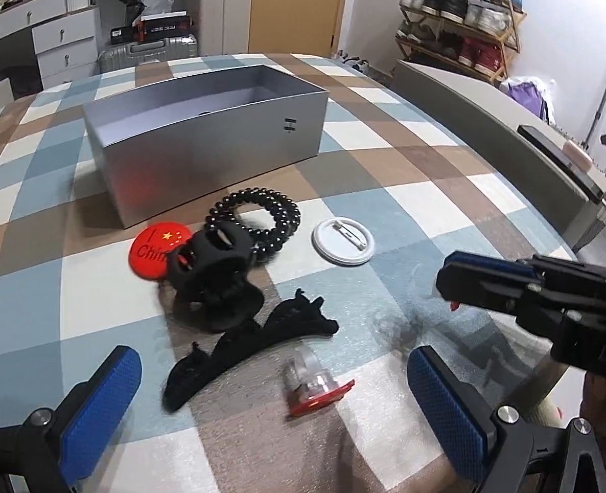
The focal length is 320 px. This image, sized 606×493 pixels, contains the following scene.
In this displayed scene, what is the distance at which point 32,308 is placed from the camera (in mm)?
134

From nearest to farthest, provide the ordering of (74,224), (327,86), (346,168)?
1. (74,224)
2. (346,168)
3. (327,86)

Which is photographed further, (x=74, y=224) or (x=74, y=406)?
(x=74, y=224)

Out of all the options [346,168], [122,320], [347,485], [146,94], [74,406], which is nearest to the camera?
[74,406]

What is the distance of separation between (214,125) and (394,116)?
0.979ft

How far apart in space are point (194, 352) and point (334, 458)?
8.1 centimetres

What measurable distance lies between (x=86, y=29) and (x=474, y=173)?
1736 millimetres

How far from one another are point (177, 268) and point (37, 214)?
0.522 feet

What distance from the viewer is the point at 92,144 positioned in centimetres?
18.5

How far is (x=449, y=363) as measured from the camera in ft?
0.516

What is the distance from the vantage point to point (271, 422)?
0.124 metres

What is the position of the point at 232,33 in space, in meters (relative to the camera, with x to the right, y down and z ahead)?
(-0.351, -1.160, 1.390)

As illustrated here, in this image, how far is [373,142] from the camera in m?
0.324

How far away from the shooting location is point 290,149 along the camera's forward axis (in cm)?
25.2

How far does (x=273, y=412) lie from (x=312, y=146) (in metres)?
0.218

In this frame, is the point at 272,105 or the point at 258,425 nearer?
the point at 258,425

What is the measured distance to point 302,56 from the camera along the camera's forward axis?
0.584 meters

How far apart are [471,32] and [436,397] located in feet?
5.469

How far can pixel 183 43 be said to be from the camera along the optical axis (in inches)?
45.25

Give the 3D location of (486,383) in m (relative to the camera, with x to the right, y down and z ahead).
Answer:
(0.110, 0.078, 0.149)

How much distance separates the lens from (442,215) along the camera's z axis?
9.98 inches

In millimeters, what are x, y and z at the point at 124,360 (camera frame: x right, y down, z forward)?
(-61, 39, 91)
